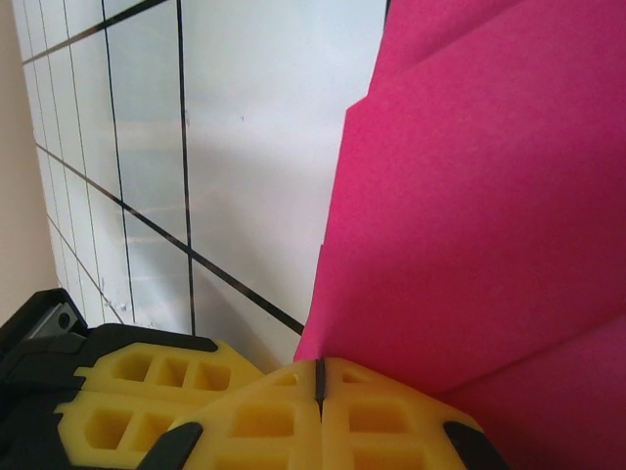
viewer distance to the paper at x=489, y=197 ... 5.9 cm.
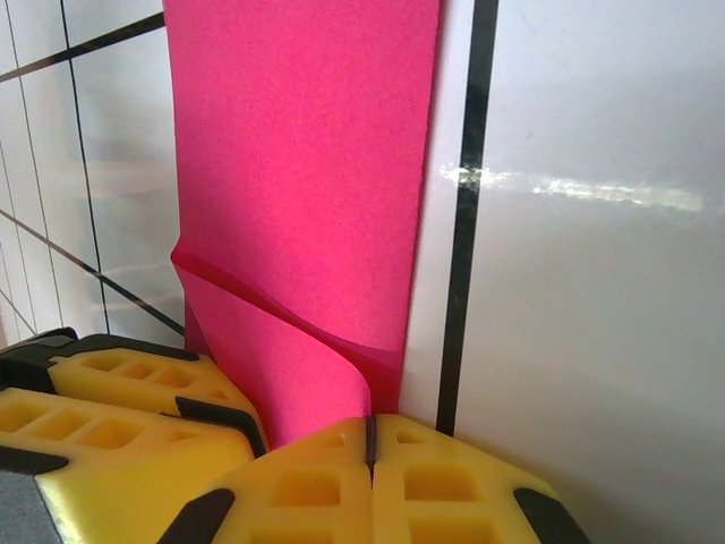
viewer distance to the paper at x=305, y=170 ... 9.7 cm.
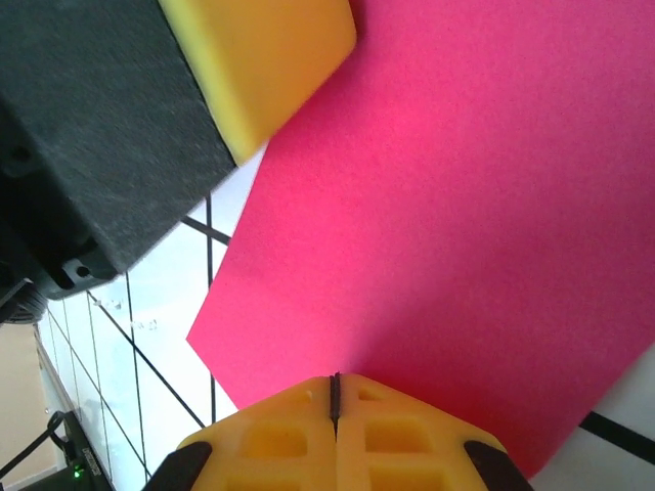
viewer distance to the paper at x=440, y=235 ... 8.3 cm.
